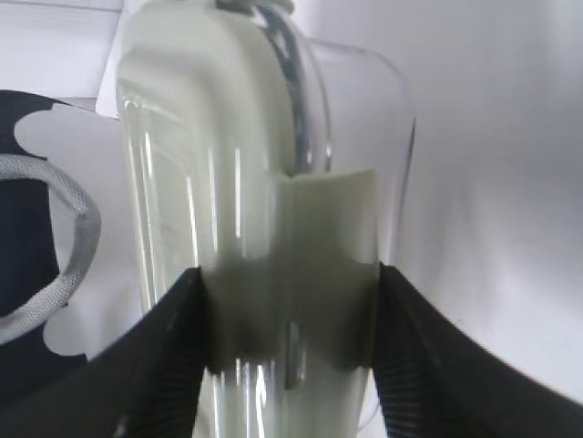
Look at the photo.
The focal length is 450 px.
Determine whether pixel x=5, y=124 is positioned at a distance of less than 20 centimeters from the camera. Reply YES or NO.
NO

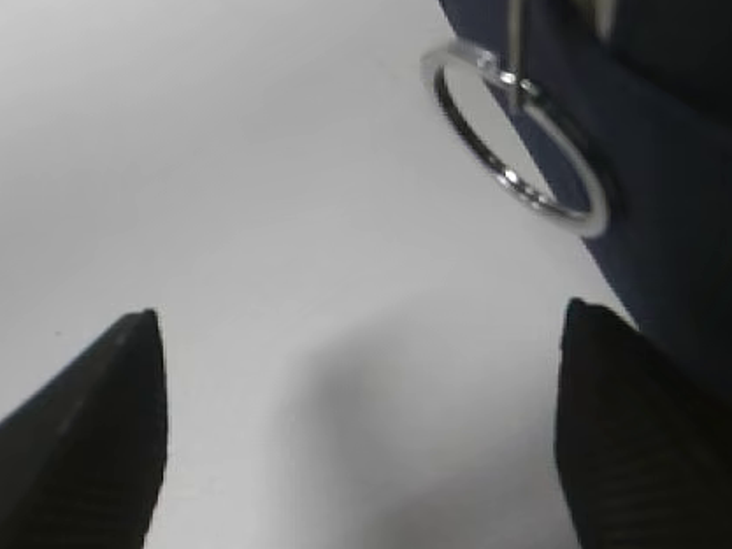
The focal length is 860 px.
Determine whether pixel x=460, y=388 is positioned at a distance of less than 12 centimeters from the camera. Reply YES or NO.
NO

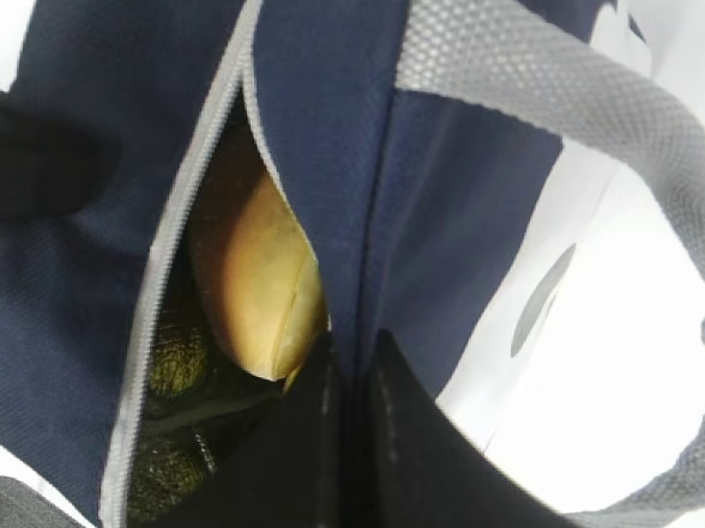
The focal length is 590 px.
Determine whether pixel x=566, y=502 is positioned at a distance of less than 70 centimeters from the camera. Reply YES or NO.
YES

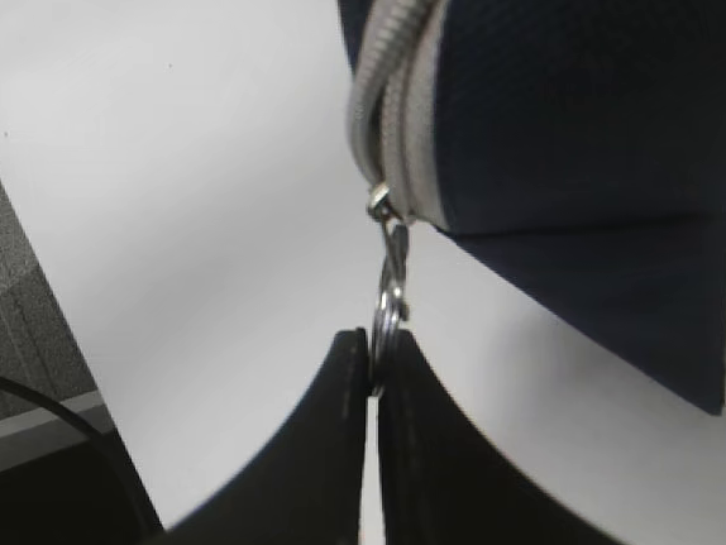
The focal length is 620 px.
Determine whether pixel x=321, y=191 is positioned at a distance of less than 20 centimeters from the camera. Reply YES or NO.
NO

